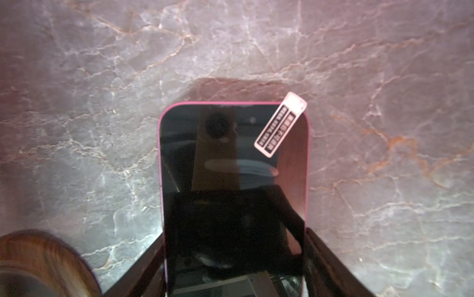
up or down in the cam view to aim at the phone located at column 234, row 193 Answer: up
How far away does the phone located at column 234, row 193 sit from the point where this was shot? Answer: 83 mm
